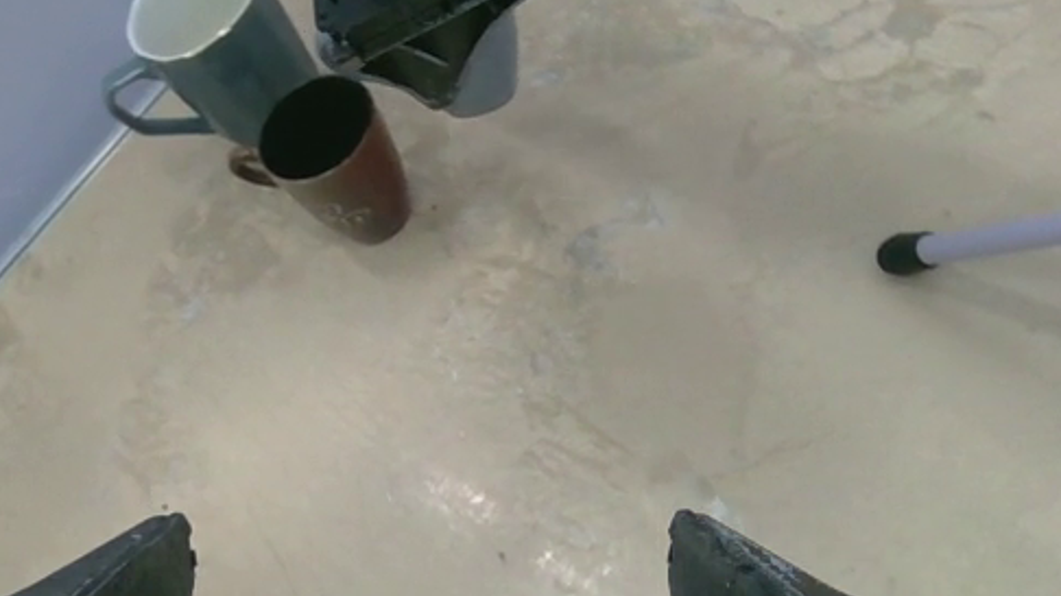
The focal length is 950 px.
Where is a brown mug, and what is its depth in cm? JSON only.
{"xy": [328, 160], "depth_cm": 53.2}
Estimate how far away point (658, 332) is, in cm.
47.8
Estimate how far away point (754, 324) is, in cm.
46.2
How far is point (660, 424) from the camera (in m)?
0.461
